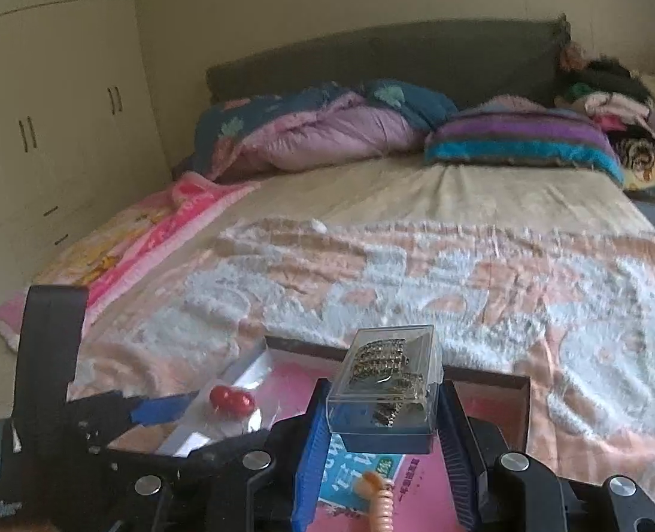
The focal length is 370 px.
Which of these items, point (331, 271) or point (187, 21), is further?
point (187, 21)

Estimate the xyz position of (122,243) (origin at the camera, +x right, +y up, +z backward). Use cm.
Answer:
(-62.4, 7.9, -98.9)

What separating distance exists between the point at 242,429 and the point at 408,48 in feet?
6.629

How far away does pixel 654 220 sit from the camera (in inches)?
39.02

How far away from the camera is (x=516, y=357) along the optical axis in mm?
350

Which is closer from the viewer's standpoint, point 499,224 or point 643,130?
point 499,224

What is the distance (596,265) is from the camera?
1.528 ft

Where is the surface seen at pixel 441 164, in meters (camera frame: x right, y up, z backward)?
(0.342, 0.321, -1.069)

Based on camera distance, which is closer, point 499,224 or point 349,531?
point 349,531

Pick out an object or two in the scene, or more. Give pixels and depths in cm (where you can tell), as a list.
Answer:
- orange coil hair tie [382,530]
- headboard [468,57]: 158.2 cm

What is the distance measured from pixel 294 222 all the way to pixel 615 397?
26.32 inches

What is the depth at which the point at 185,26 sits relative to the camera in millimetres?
2155

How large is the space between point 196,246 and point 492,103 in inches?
44.71

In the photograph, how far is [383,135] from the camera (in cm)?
121.7

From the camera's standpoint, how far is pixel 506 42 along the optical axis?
4.836 ft

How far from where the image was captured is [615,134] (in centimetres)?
102.9

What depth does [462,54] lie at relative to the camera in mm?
1589

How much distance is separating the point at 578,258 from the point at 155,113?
3.036 metres
